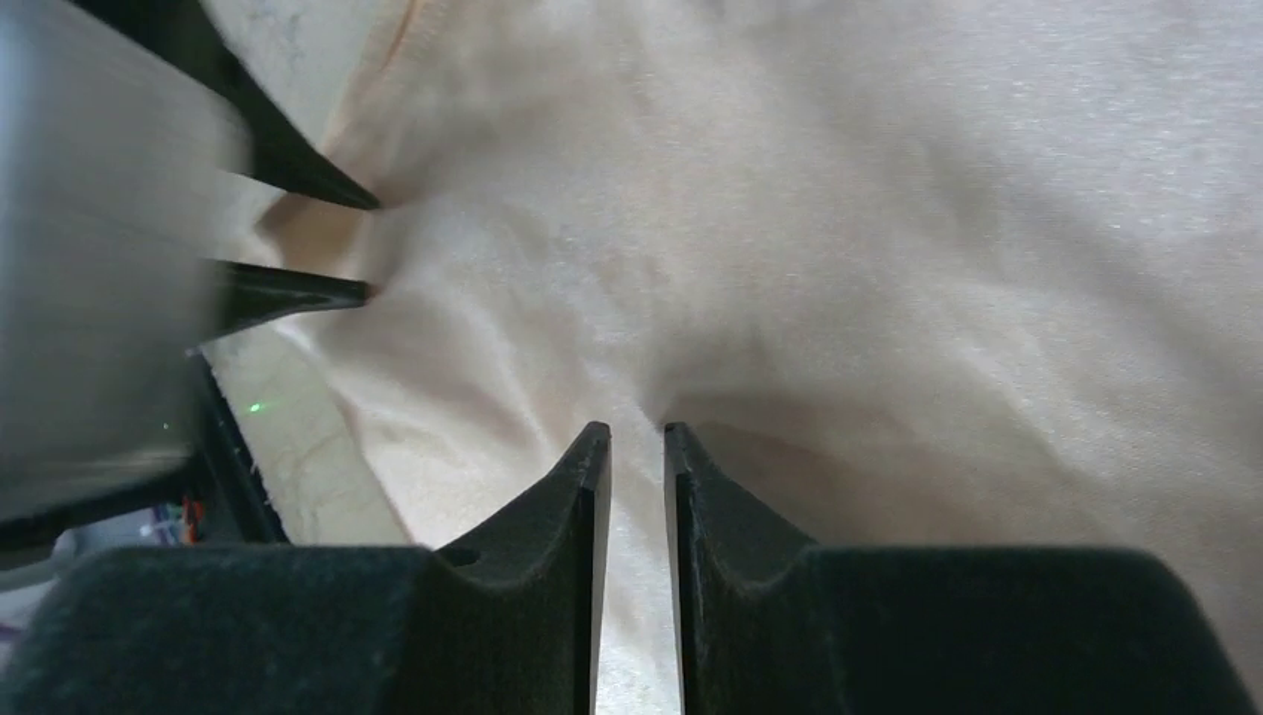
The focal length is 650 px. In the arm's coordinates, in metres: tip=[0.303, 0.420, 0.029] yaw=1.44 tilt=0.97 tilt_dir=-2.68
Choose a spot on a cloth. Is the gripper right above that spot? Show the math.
Cloth: pixel (852, 231)
Going straight down, the gripper lands at: (671, 423)
Error right in the image ≈ 0.044 m
Error up in the image ≈ 0.045 m
Image right, in the arm's axes = (cos(yaw), sin(yaw)) = (cos(1.44), sin(1.44)) = (0.130, 0.991)
Image up, in the arm's axes = (-sin(yaw), cos(yaw)) = (-0.991, 0.130)
Move = error right · image right + error up · image up = 0.044 · (0.130, 0.991) + 0.045 · (-0.991, 0.130) = (-0.039, 0.049) m
Target = tip + move = (0.303, 0.420) + (-0.039, 0.049) = (0.264, 0.469) m
Length of the move = √((-0.039)² + 0.049²) = 0.063 m
Lined up (within 0.02 m)? 0.063 ≥ 0.02, so no
